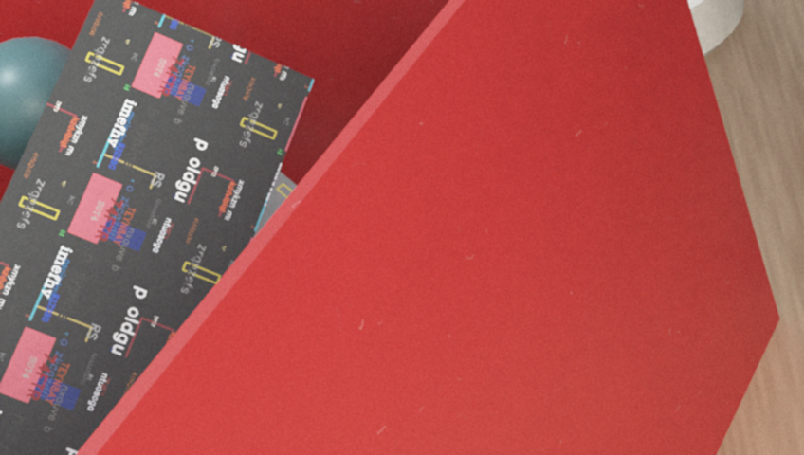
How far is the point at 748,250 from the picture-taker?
0.521m

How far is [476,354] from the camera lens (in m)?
0.378

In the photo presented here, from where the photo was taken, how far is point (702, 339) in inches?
19.42

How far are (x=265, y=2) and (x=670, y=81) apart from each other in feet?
0.597

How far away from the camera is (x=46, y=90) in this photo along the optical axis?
0.530 m

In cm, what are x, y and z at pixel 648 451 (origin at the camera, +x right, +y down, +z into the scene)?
(8.1, 7.4, 46.4)

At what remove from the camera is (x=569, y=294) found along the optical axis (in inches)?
16.41

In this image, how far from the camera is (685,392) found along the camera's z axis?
1.591ft

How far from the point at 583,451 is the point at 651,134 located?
104 millimetres

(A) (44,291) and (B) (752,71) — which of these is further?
(B) (752,71)

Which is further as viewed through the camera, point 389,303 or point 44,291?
point 44,291

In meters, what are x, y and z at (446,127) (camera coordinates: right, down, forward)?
(0.011, -0.026, 0.361)

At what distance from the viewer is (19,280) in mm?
404

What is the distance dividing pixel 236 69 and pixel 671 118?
0.469 feet

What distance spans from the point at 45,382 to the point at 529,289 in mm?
139

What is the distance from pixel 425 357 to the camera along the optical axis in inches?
14.15

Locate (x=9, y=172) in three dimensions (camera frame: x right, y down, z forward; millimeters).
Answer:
(-204, -28, 734)

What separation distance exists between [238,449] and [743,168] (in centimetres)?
38.4

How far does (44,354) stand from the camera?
400mm

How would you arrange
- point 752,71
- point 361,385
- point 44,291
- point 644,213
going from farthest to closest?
point 752,71
point 644,213
point 44,291
point 361,385

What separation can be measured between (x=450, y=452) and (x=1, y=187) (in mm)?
429

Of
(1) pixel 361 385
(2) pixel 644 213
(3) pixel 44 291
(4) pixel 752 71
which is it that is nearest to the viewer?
(1) pixel 361 385
